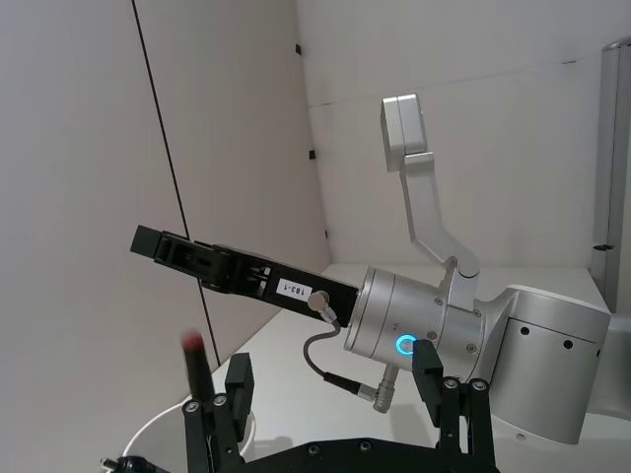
* **the point at (134, 267)/the point at (568, 334) closer to camera:** the point at (568, 334)
* **the point at (134, 267) → the point at (314, 163) length:** 48.1 cm
* **the point at (2, 120) distance to camera:** 31.4 cm
* **3D distance between the point at (299, 211) and the point at (42, 453):** 53.2 cm
* **foreground pick, the point at (42, 453) vs the point at (314, 163):** the point at (42, 453)
* **lens-to-point at (299, 211) distance:** 77.1 cm
